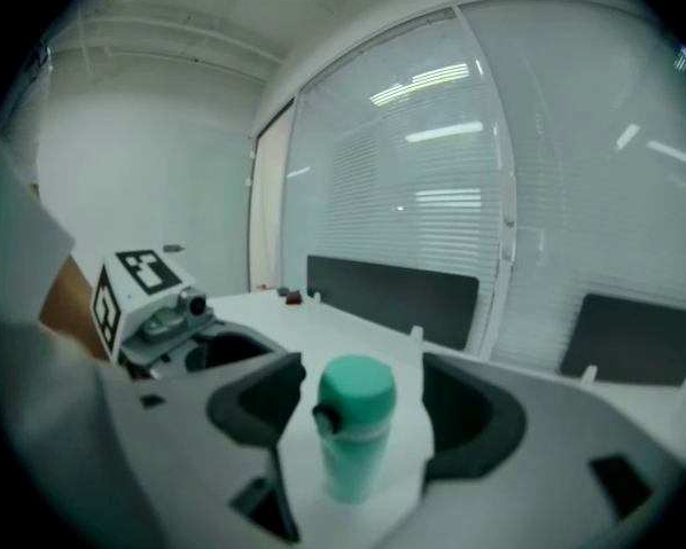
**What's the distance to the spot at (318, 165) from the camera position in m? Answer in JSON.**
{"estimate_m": 0.891}

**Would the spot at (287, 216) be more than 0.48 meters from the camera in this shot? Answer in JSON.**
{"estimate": true}

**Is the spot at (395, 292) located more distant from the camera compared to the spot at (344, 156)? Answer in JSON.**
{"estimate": false}

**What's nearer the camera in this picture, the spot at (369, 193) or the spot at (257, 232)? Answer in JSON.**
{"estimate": "spot at (369, 193)"}

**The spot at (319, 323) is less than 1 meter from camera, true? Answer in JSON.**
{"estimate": true}

